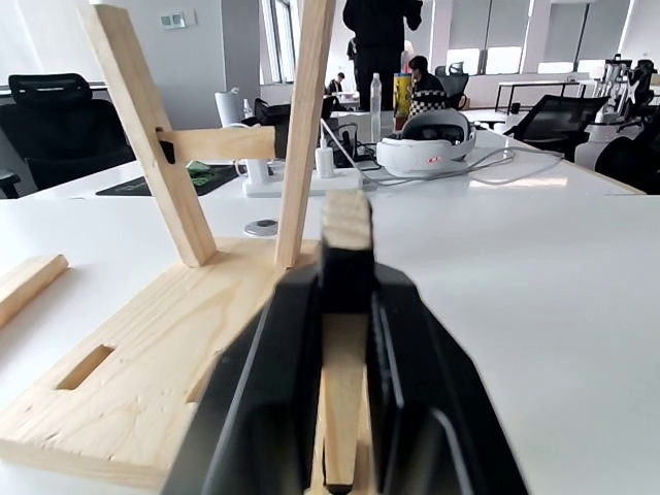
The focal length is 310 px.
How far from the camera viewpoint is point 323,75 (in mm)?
221

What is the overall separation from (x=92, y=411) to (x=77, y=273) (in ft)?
0.670

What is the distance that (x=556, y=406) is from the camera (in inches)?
6.57

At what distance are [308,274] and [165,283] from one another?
9.85 inches

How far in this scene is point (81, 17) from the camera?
21.9 cm

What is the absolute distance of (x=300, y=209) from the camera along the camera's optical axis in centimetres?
26.5

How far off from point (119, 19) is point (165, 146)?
0.096 metres

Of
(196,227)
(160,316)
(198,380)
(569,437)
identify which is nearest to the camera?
(569,437)

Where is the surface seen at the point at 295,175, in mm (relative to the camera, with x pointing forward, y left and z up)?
(249, 33, 68)

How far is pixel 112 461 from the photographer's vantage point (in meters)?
0.154

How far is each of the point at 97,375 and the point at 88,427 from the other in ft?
0.116

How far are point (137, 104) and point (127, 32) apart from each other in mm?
55

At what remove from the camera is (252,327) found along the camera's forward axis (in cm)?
6.8

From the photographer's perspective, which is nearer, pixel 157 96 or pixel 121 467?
pixel 121 467

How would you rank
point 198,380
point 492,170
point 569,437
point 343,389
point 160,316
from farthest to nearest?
point 492,170 > point 160,316 > point 198,380 > point 569,437 > point 343,389

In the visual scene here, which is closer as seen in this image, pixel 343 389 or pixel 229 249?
pixel 343 389

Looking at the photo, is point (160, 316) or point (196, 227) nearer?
point (160, 316)

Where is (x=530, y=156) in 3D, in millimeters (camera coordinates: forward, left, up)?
(617, -382, 206)

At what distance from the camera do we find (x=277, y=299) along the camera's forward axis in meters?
0.074

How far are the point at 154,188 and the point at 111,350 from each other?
0.135 meters

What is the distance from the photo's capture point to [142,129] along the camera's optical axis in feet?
0.825

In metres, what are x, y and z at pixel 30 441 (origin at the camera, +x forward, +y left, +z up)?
(0.164, 0.164, -0.097)

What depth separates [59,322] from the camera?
0.820ft
